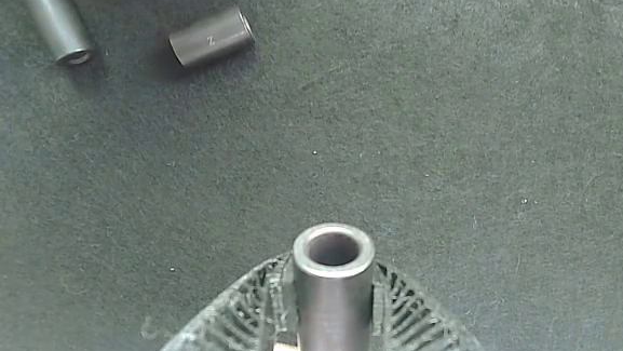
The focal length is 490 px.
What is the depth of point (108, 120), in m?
0.237
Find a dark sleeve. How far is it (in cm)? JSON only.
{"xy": [334, 314], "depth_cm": 11.8}
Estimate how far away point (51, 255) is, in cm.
24.3
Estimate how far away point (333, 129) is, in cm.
24.2
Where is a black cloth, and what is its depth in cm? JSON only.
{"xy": [517, 138], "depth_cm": 24.7}
